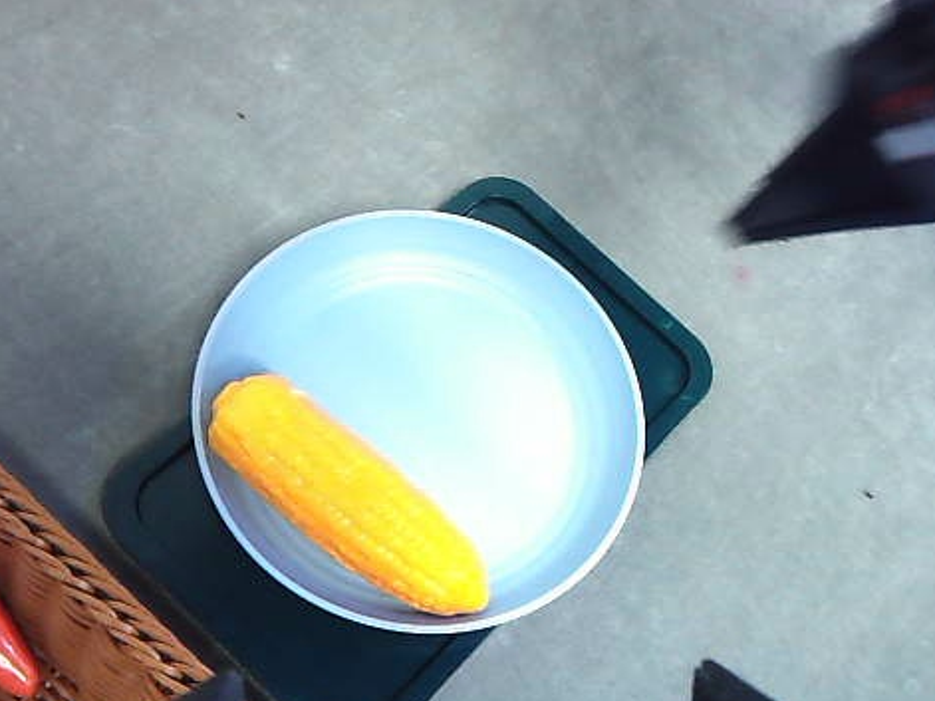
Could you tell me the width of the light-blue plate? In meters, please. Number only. 0.201
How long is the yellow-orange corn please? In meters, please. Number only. 0.140
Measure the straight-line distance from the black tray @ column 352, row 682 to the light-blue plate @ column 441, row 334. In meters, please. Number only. 0.172
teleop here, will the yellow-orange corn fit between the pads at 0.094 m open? Yes.
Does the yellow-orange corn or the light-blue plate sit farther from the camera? light-blue plate
